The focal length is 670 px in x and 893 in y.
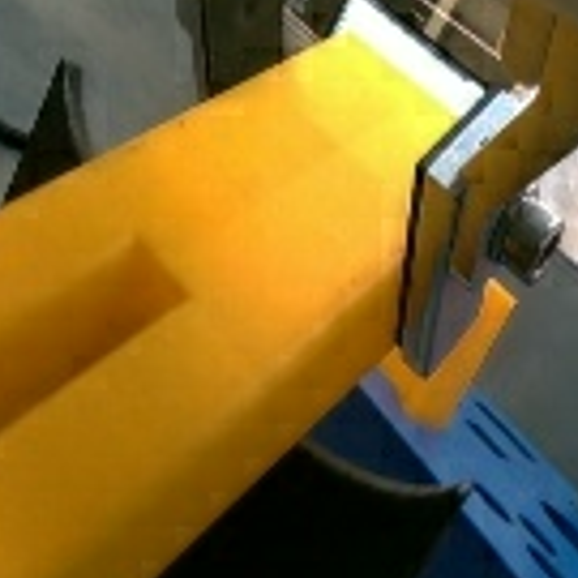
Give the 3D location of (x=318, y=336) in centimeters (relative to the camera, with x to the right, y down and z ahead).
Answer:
(0.5, 0.6, 10.8)

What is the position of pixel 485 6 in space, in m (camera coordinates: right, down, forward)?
(1.590, -1.702, 5.476)

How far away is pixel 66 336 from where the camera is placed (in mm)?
108

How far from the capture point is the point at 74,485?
0.283 feet

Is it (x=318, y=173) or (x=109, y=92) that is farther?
(x=109, y=92)

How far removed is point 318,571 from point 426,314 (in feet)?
0.131

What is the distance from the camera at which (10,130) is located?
361mm

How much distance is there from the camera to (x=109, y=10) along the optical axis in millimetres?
453

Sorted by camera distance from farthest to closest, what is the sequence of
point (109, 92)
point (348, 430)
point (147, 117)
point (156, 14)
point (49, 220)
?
1. point (156, 14)
2. point (147, 117)
3. point (109, 92)
4. point (348, 430)
5. point (49, 220)

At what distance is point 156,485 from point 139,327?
1.23 inches

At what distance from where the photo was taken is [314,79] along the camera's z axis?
5.64 inches

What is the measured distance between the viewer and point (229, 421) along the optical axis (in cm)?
9.7

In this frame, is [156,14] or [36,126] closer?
[36,126]

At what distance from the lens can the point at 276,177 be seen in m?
0.125

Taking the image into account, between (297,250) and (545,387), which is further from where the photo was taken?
(545,387)

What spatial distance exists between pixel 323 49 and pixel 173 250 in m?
0.058

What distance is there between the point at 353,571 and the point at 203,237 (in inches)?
2.02

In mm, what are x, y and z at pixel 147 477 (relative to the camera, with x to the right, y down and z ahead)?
(-19, 19, 89)

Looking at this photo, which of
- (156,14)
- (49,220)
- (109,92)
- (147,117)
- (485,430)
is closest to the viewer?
(49,220)

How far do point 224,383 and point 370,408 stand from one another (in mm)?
146

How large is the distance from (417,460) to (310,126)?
4.64 inches

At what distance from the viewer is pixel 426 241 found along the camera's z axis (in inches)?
4.11

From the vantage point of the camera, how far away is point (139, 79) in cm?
47.1
